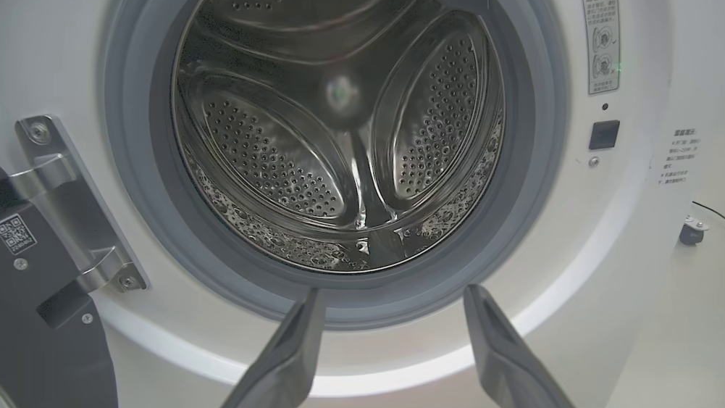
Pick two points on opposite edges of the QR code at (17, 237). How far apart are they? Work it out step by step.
Actual size: about 1.9 cm
Endpoints: (5, 219), (25, 250)
Size in pixels = sqrt((25 - 5)^2 + (250 - 219)^2) = 37 px
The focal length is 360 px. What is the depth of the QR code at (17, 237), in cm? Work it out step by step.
Depth = focal length * actual size / size in pixels = 360 * 1.9 / 37 = 18.5 cm
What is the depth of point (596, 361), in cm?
38.5
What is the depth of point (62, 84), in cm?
20.2
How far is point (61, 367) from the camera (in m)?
0.208
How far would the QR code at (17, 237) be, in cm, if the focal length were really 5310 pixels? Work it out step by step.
Depth = focal length * actual size / size in pixels = 5310 * 1.9 / 37 = 272.7 cm
